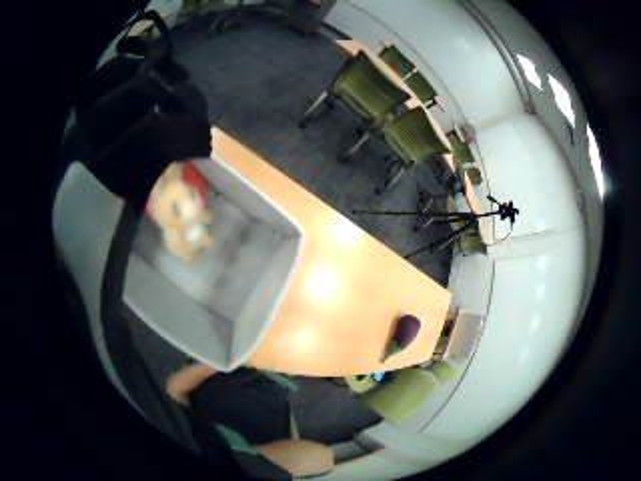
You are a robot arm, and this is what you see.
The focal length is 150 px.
**How far away from the viewer does the spot at pixel [317, 165] sit? A rough figure will do.**
~1252 millimetres

**How far away from the viewer does the spot at pixel [299, 359] sit? A rough figure will do.**
~314 millimetres

**How far away from the viewer does the spot at pixel [447, 279] sit? A rough figure will do.**
~2197 millimetres

**How far away from the viewer does the spot at pixel [315, 281] sit? A rough figure will do.**
~362 millimetres

**How far away from the viewer does the spot at pixel [411, 327] sit? A rough figure will do.**
~424 millimetres

**How far away from the viewer does the spot at pixel [335, 129] sit? A rough figure will do.**
~1413 millimetres

**How far do you reckon the spot at pixel [411, 327] is from the spot at pixel [299, 359]? A rough figure will do.**
~386 millimetres

**How far is the spot at pixel [335, 129] away from the spot at pixel [311, 361]? A rough figure will do.**
~1813 millimetres

